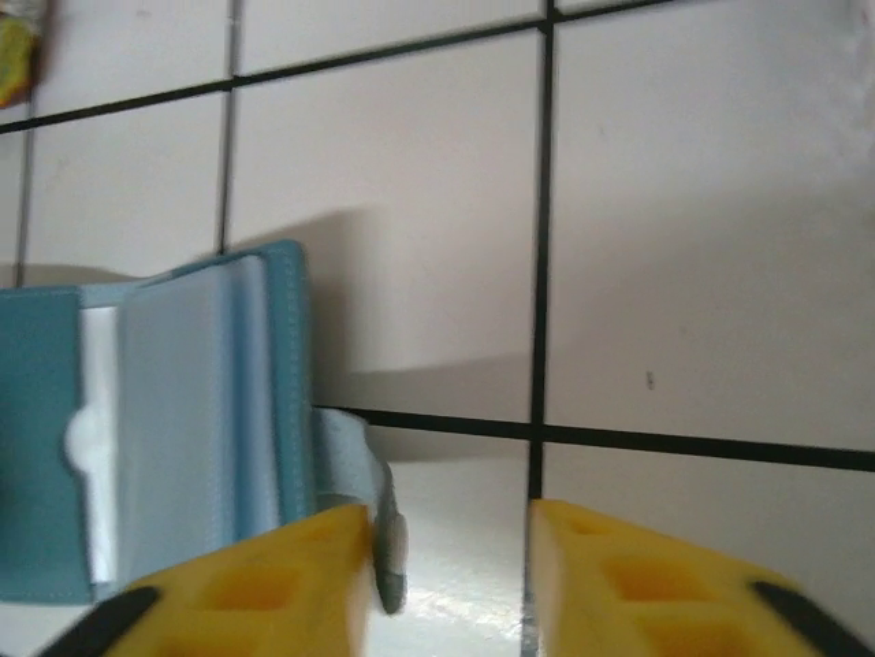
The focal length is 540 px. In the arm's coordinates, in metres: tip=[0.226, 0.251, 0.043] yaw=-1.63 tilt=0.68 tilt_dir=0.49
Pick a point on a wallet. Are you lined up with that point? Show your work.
Wallet: at (107, 489)
Spot straight below the gripper: (511, 492)
Offset right in the picture ≈ -0.134 m
Offset up in the picture ≈ -0.006 m
Picture right, in the arm's axes = (cos(yaw), sin(yaw)) = (cos(-1.63), sin(-1.63)) = (-0.059, -0.998)
Picture up, in the arm's axes = (-sin(yaw), cos(yaw)) = (0.998, -0.059)
Move = offset right × picture right + offset up × picture up = -0.134 × (-0.059, -0.998) + (-0.006) × (0.998, -0.059) = (0.002, 0.134) m
Target = tip + move = (0.226, 0.251) + (0.002, 0.134) = (0.228, 0.385) m
Distance to move = √(0.002² + 0.134²) = 0.134 m
Lined up (within 0.02 m)? 0.134 ≥ 0.02, so no
